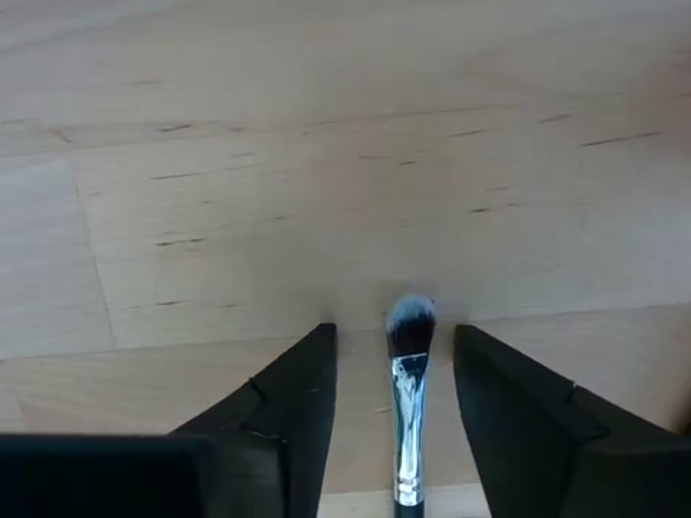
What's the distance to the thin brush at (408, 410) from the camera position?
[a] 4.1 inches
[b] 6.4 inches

[a] 4.1 inches

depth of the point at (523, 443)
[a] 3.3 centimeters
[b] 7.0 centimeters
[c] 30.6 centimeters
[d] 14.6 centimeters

[b] 7.0 centimeters

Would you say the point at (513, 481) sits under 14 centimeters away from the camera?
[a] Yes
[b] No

[a] Yes

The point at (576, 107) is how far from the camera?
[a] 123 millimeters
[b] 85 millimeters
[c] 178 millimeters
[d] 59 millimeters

[b] 85 millimeters

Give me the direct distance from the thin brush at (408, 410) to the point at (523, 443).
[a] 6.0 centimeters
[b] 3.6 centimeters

[b] 3.6 centimeters

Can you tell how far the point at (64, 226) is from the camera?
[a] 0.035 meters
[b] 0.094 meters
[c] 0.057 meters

[b] 0.094 meters

